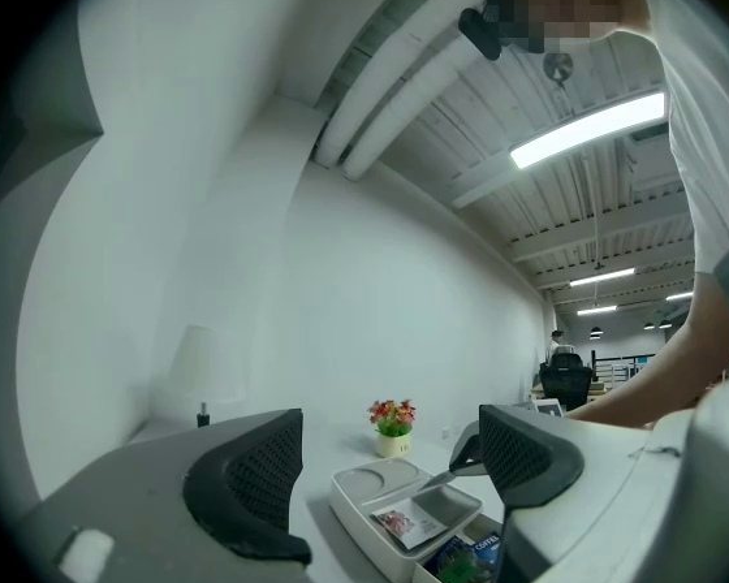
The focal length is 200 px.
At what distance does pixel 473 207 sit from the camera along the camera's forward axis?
7.591ft

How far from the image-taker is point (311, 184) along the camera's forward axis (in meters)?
1.297

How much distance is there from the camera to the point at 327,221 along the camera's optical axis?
130.0 centimetres

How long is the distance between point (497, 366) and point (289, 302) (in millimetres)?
2538

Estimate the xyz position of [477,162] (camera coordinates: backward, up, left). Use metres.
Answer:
(-1.679, 1.396, -1.137)

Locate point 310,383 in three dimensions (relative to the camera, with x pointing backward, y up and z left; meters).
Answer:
(-1.027, -0.511, 0.313)

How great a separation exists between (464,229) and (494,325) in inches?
51.22

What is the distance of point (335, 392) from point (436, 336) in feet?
3.219

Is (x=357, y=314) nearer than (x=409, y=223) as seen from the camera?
Yes

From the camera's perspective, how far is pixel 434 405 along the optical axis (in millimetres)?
1433

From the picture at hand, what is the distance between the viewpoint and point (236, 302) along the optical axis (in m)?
0.745

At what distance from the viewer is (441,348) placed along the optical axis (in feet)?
5.259

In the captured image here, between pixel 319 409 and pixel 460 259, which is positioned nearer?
pixel 319 409

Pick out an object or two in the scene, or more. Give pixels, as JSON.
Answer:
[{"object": "tray", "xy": [358, 505]}]

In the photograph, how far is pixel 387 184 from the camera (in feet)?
5.514

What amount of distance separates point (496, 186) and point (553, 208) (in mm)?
1266

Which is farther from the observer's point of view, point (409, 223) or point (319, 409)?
point (409, 223)

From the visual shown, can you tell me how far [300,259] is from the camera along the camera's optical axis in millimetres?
1155
